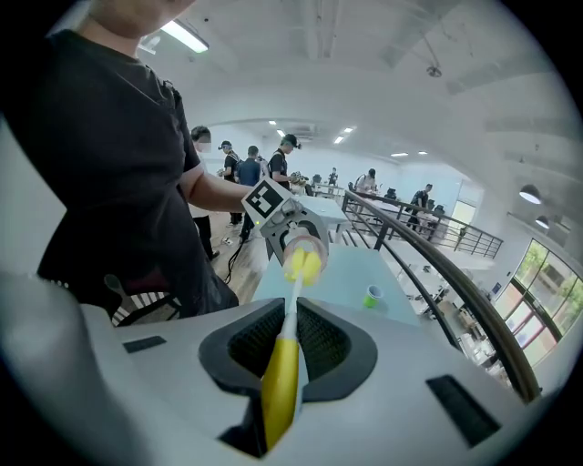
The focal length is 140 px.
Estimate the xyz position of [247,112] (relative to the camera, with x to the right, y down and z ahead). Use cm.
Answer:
(-78.2, -216.9, 197.6)

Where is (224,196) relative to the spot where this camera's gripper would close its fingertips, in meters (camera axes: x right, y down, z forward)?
(-0.176, -0.150, 0.248)

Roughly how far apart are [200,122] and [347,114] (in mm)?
2870

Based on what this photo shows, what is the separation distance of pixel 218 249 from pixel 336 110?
311.3 cm

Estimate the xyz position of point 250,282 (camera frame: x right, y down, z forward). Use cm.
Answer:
(-49.7, 65.3, 164.1)

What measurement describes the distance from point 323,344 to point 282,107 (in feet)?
9.420

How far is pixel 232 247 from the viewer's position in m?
2.236

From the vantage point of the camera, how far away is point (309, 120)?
6.551 ft

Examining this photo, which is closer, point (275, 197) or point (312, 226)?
point (275, 197)

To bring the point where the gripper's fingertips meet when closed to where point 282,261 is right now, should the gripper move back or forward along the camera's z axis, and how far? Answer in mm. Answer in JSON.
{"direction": "forward", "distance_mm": 172}

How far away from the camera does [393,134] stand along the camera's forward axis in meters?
1.845

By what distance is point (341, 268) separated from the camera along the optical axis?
772 mm

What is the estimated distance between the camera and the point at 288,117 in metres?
1.978

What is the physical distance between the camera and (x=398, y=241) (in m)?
2.697

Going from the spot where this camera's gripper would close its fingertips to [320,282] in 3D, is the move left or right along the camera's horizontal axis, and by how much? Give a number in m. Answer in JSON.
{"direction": "right", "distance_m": 0.160}

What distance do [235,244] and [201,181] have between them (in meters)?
2.132

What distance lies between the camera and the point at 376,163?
531.8cm

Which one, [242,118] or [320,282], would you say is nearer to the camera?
[320,282]

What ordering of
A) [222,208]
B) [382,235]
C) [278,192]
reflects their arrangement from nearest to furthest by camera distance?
[278,192]
[222,208]
[382,235]

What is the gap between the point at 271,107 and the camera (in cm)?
191.3

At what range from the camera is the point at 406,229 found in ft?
2.609

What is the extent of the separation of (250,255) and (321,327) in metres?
2.153

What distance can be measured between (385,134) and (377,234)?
2102 millimetres

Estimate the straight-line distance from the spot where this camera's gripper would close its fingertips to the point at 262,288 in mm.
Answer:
548

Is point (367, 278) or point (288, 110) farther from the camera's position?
point (288, 110)

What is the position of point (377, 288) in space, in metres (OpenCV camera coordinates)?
(0.395, 0.262, 0.533)

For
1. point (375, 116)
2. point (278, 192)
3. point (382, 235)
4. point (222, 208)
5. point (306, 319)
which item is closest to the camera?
point (306, 319)
